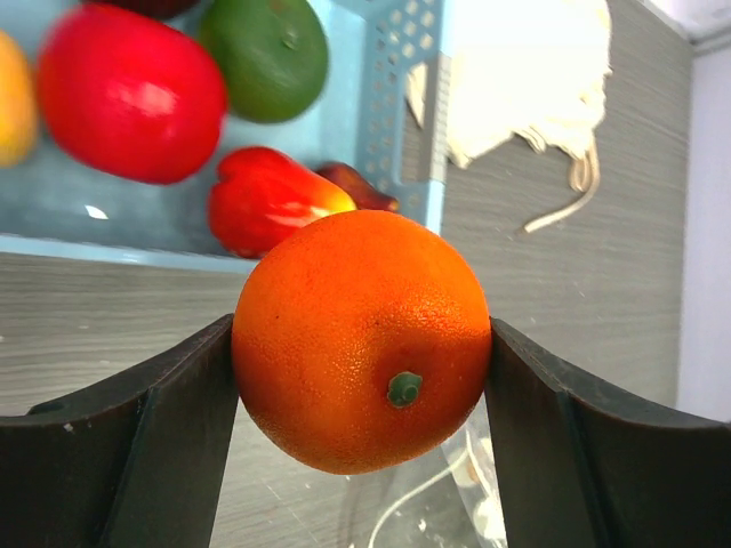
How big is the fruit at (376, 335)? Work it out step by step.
Real size ≈ 7.0 cm
Edges: (236, 375), (487, 305)
Apparent size = √((487 − 236)² + (375 − 305)²) = 261 px
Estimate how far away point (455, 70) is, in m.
0.35
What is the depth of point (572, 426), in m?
0.08
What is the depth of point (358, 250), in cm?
11.2
